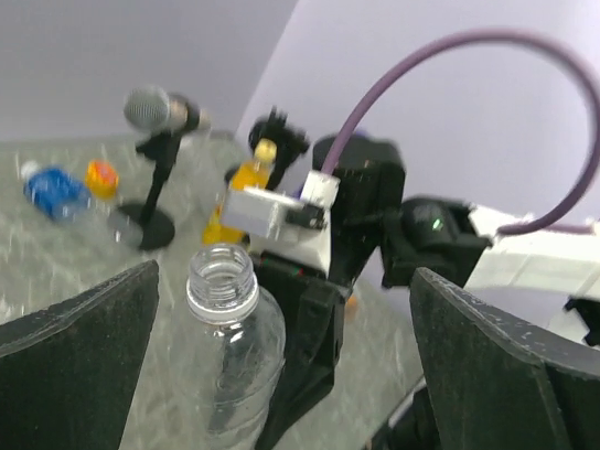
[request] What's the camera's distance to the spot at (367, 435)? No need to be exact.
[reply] Depth: 64 centimeters.
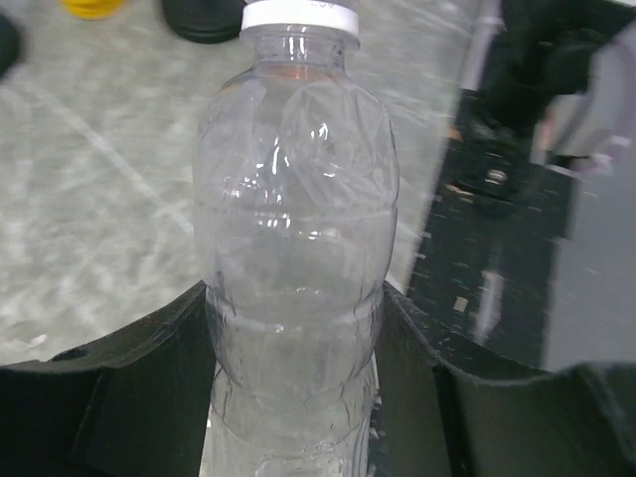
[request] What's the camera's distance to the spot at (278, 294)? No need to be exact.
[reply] Depth: 10 centimeters.
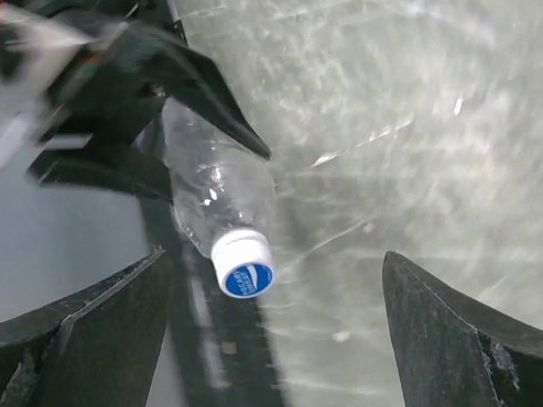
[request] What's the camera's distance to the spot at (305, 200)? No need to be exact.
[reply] Depth: 45 centimeters.
